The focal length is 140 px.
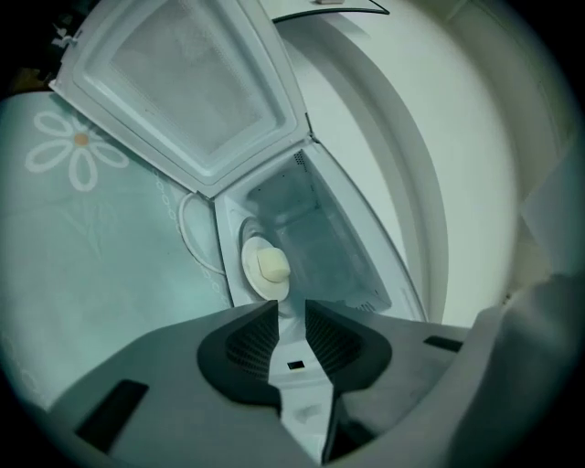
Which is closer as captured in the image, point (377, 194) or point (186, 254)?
point (186, 254)

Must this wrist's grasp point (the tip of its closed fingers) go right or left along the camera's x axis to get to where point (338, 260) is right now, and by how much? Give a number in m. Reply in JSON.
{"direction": "right", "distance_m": 0.132}

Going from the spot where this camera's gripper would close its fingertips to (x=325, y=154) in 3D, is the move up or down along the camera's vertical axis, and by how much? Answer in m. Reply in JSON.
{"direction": "up", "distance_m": 0.187}

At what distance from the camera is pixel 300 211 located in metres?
0.450

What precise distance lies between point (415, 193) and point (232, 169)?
813mm

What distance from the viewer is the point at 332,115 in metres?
0.494

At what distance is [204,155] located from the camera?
18.8 cm

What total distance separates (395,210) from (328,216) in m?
0.430

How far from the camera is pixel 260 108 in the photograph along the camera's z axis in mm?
156

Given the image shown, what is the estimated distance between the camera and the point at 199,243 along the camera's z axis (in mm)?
209

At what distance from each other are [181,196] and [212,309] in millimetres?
201

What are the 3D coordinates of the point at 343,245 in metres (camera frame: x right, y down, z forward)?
(0.151, 0.034, 0.397)

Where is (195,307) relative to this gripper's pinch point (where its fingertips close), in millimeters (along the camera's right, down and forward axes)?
(-140, 46, 41)

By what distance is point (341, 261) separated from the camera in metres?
0.399

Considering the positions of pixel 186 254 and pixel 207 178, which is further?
pixel 207 178

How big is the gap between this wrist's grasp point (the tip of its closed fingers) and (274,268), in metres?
0.134

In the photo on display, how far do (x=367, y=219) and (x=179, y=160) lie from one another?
29.8 centimetres

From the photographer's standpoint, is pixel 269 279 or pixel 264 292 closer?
pixel 264 292

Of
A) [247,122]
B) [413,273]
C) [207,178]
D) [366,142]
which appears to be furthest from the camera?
[413,273]

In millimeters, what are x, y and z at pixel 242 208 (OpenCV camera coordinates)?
(-114, -58, 304)

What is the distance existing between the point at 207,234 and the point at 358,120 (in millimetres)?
745

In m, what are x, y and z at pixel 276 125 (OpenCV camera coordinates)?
(-0.025, -0.172, 0.185)

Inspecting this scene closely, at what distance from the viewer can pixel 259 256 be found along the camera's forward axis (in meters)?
0.238

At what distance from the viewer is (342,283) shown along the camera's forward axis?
1.249 ft

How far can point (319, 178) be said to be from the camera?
0.709 feet

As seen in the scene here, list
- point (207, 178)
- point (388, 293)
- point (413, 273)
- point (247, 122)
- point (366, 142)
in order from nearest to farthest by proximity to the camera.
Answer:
point (388, 293) < point (247, 122) < point (207, 178) < point (366, 142) < point (413, 273)

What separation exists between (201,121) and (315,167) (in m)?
0.189
